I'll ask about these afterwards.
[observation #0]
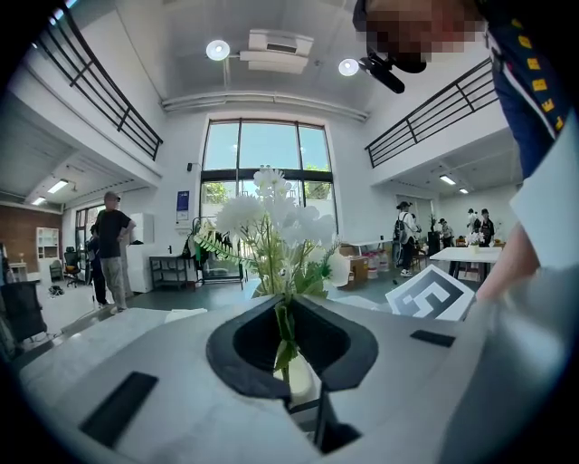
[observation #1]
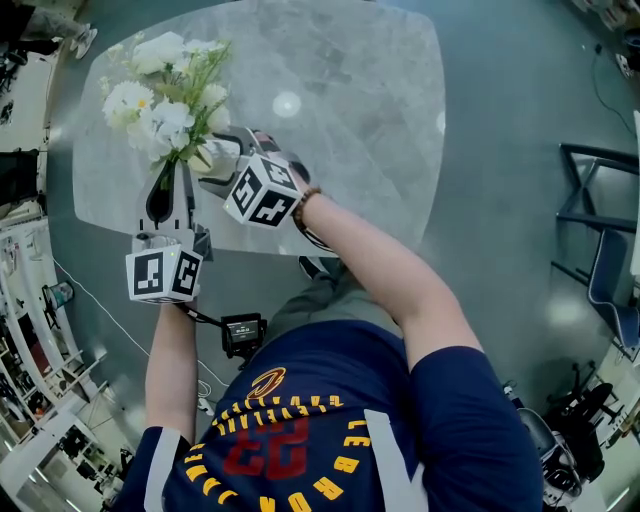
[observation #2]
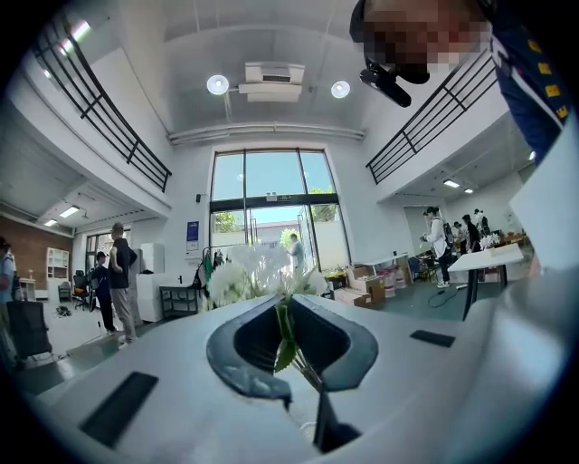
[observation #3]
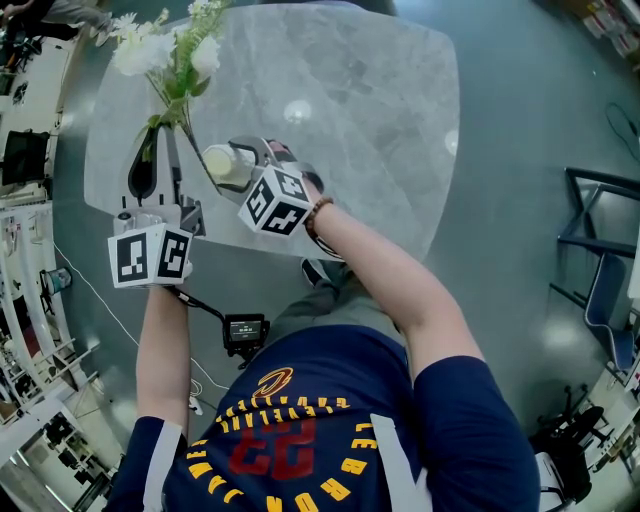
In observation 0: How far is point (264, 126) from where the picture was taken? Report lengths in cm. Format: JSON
{"estimate_cm": 294}
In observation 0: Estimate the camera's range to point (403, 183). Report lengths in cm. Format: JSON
{"estimate_cm": 324}
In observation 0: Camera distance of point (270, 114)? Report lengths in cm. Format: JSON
{"estimate_cm": 277}
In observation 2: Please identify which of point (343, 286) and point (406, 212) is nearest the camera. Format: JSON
{"estimate": "point (343, 286)"}
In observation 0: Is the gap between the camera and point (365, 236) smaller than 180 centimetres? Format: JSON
{"estimate": false}
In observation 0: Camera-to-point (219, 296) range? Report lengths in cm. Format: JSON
{"estimate_cm": 194}
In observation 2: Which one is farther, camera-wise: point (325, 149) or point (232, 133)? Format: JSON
{"estimate": "point (325, 149)"}
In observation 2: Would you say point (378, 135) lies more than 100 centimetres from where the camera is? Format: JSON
{"estimate": true}
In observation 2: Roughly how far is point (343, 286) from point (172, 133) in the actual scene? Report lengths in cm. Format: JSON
{"estimate_cm": 540}
